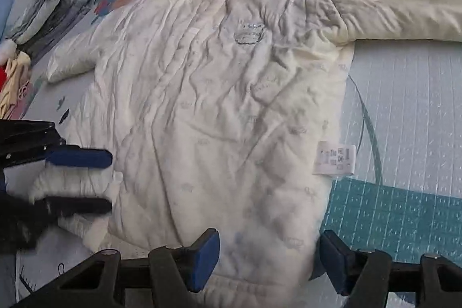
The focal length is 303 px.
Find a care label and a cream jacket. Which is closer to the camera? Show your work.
Care label: pixel (335, 157), depth ~ 18.0 cm
Cream jacket: pixel (225, 95), depth ~ 20.8 cm
Depths: 18.0 < 20.8
Answer: care label
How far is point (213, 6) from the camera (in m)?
0.294
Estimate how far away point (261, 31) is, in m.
0.220
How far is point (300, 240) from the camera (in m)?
0.153
